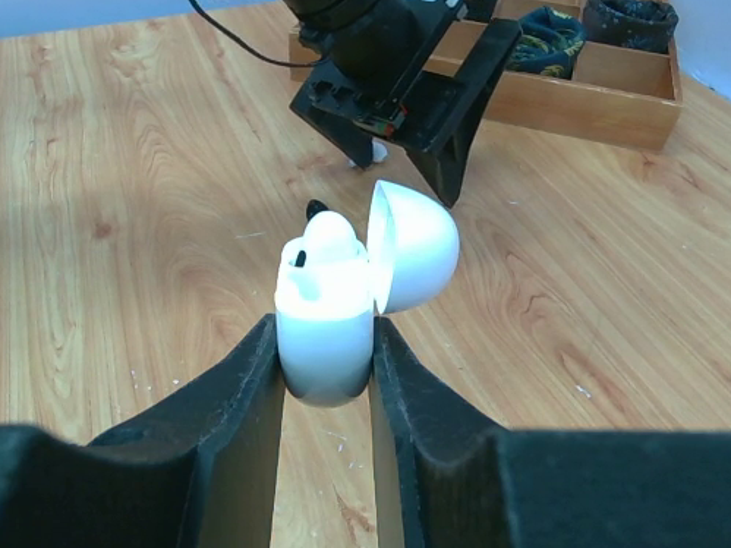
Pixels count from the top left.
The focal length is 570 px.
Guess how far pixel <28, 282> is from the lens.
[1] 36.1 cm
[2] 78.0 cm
[1]
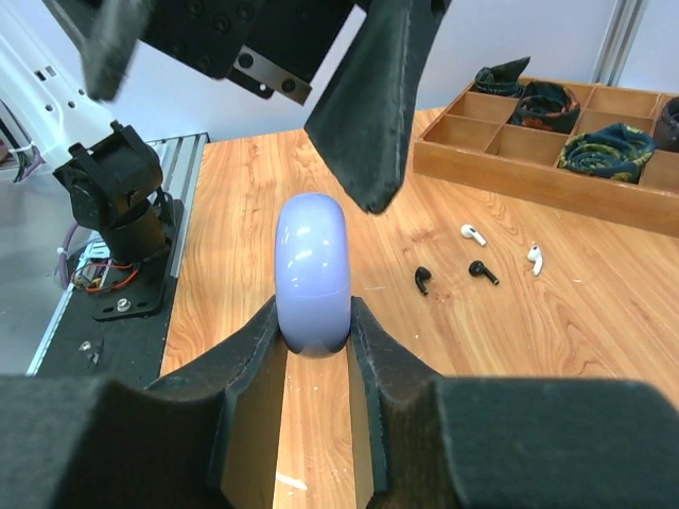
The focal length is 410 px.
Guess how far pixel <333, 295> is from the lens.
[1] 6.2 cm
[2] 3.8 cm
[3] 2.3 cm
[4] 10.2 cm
[4]
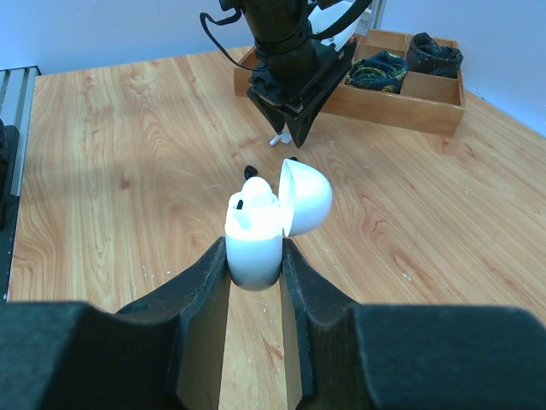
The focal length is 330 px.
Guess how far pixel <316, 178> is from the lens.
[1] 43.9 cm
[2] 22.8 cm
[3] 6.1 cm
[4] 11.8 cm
[4]
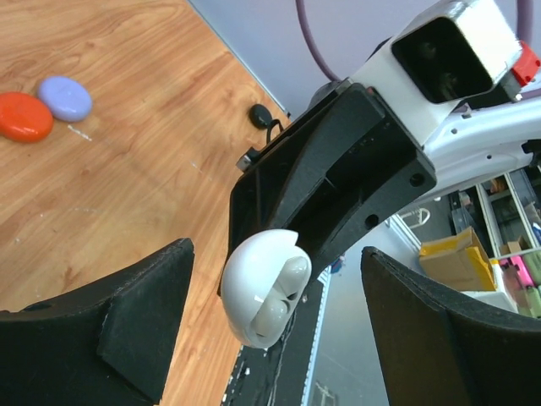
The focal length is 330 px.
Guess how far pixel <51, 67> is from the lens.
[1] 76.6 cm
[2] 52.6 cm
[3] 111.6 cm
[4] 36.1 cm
[4]
